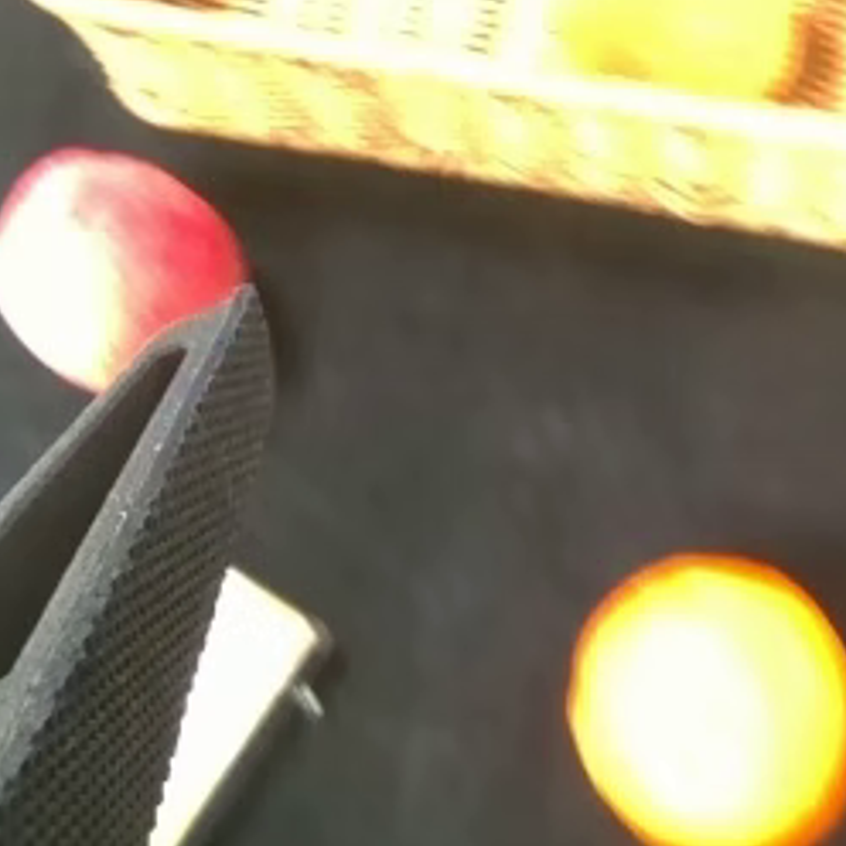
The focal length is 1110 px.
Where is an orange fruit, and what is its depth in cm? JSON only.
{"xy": [714, 701], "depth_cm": 25.5}
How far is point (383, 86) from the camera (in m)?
0.33
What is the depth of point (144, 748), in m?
0.09
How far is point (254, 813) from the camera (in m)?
0.32
